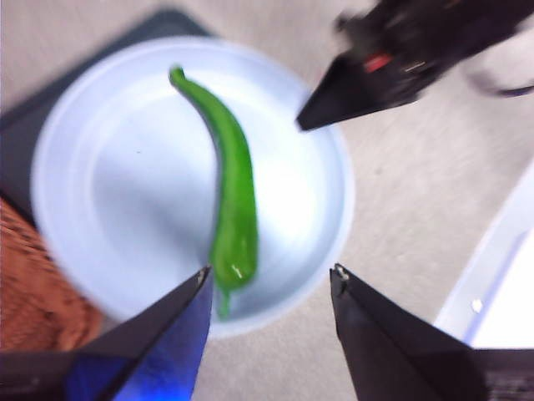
the pepper @ x=234, y=193 L-R distance from jaws (cm; positive means right)	-2.7
left/right shift for the plate @ x=126, y=193 (cm; count right as positive)	-10.7
